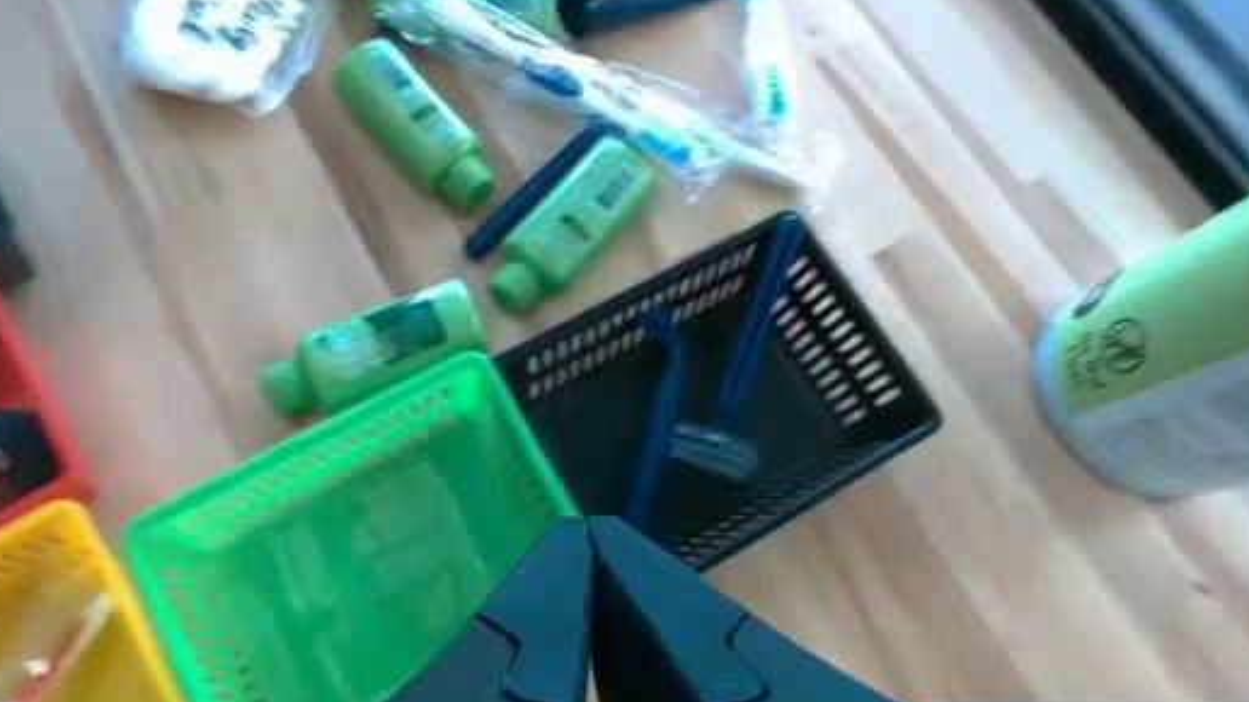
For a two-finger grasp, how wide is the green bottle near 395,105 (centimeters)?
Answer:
approx. 3.6 cm
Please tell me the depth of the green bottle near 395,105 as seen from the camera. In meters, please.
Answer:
approx. 0.376 m
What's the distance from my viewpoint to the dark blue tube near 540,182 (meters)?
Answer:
approx. 0.380 m
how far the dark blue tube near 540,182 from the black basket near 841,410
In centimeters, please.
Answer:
approx. 17.7 cm
